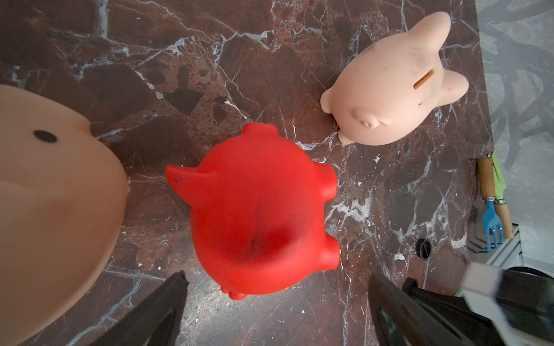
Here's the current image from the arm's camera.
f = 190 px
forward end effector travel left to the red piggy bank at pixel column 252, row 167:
4 centimeters
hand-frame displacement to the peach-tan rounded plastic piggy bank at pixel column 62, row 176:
left: 9 centimeters, up: 5 centimeters, forward: 1 centimeter
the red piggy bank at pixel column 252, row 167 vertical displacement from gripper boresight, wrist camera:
up: 4 centimeters
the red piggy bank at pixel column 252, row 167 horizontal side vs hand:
left
